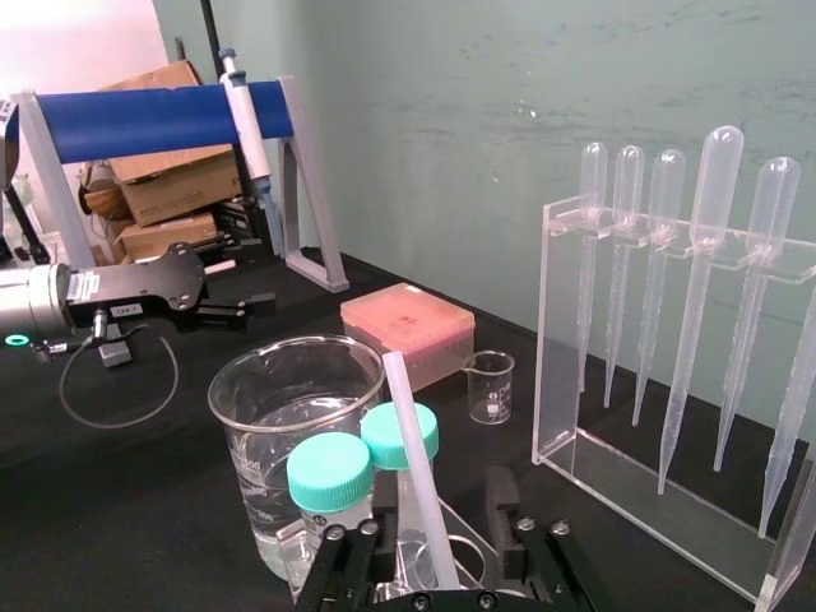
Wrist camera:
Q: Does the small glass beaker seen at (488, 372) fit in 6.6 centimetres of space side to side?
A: Yes.
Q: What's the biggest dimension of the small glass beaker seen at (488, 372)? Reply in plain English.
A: Lengthwise, the small glass beaker seen at (488, 372) comes in at around 5.7 centimetres.
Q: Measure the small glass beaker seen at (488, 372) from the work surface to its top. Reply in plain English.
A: The small glass beaker seen at (488, 372) stands 4.8 centimetres high.
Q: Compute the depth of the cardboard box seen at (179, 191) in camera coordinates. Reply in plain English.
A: The photo places the cardboard box seen at (179, 191) at a depth of 171.3 centimetres.
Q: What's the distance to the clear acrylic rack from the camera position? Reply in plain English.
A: In this image, the depth of the clear acrylic rack is roughly 27.9 centimetres.
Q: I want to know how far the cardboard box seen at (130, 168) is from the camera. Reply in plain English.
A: From the lens, the cardboard box seen at (130, 168) is about 158.4 centimetres away.
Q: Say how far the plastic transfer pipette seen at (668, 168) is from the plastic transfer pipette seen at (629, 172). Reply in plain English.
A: The Euclidean distance from the plastic transfer pipette seen at (668, 168) to the plastic transfer pipette seen at (629, 172) measures 2.4 centimetres.
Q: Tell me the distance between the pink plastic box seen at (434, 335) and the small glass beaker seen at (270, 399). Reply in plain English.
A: The 3D distance between the pink plastic box seen at (434, 335) and the small glass beaker seen at (270, 399) comes to 18.7 centimetres.
